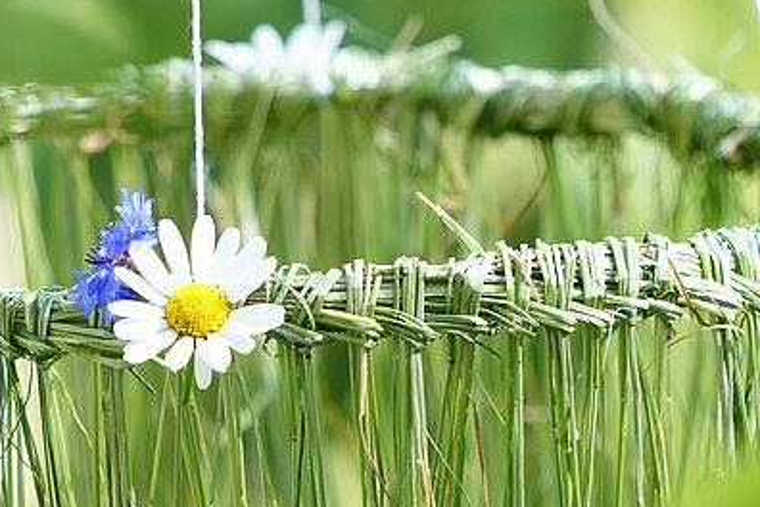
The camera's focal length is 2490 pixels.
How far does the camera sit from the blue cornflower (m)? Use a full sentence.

The blue cornflower lies at roughly 0.642 m from the camera.

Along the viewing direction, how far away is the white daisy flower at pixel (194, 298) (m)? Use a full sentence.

Looking through the camera, the white daisy flower at pixel (194, 298) is about 0.606 m away.

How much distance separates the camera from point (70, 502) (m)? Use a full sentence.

From the lens, point (70, 502) is about 0.657 m away.

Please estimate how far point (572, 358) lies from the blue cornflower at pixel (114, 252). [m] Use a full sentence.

The vector from point (572, 358) to the blue cornflower at pixel (114, 252) has a length of 0.121 m.

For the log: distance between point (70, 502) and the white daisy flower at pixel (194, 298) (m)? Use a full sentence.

The segment joining point (70, 502) and the white daisy flower at pixel (194, 298) has a length of 0.079 m.

